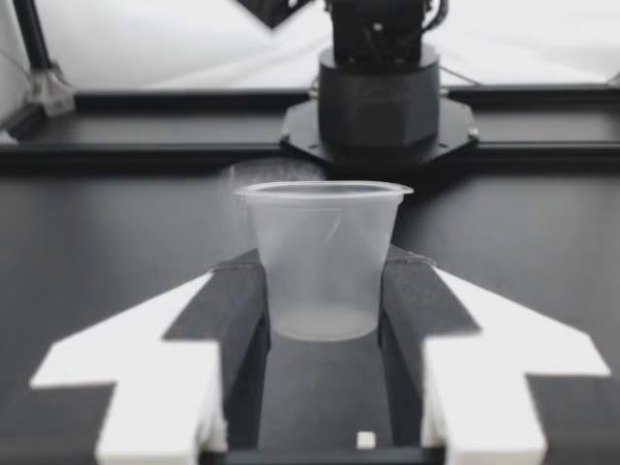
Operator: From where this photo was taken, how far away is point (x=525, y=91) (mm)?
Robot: I'd say 733 mm.
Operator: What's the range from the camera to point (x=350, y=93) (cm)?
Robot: 57 cm, roughly.
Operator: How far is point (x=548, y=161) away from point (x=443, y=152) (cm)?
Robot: 11 cm or so.
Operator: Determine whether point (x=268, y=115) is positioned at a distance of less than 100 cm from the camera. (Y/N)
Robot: Y
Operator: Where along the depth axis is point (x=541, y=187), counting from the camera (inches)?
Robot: Maybe 22 in.
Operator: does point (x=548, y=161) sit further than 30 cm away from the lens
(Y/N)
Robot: Y
